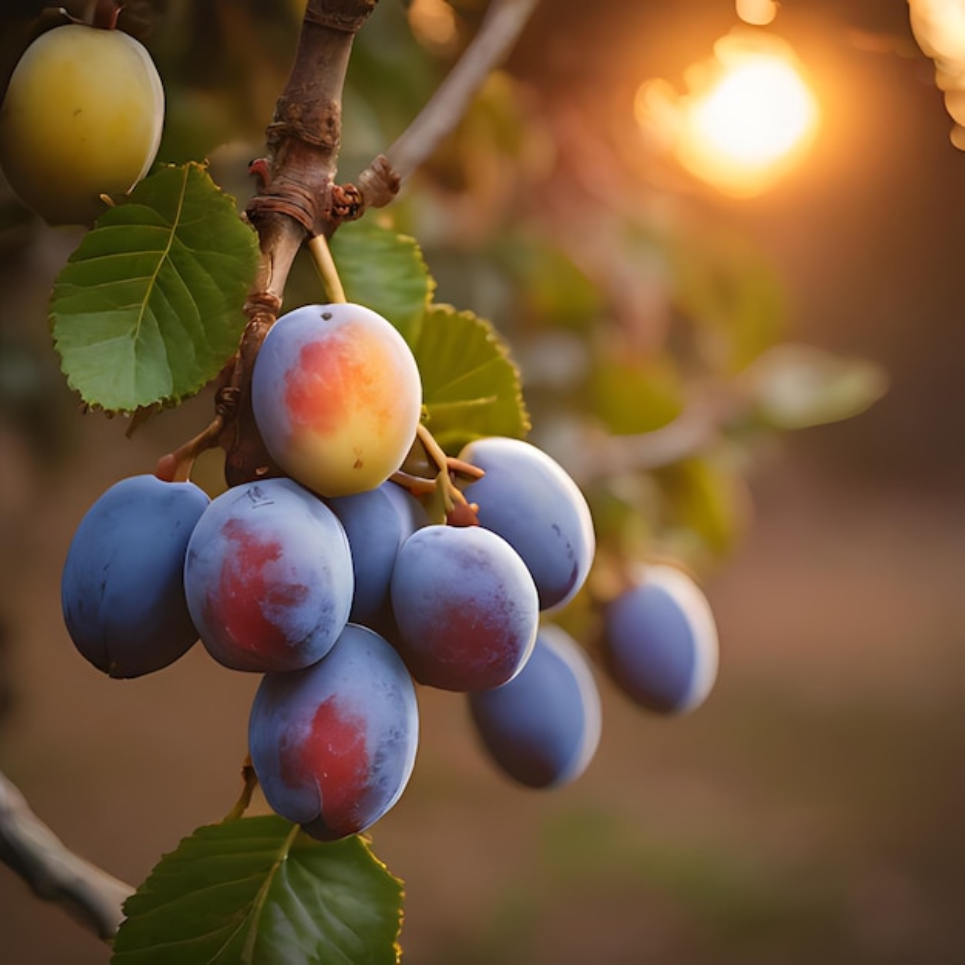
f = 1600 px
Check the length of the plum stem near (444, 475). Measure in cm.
2.5 cm.
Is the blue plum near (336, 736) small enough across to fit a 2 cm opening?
No.
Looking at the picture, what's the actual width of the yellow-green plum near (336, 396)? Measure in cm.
4.3 cm.
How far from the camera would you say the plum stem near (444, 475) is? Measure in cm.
39.7 cm.
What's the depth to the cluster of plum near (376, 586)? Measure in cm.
39.0 cm.
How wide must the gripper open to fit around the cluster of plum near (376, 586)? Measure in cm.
15.0 cm.
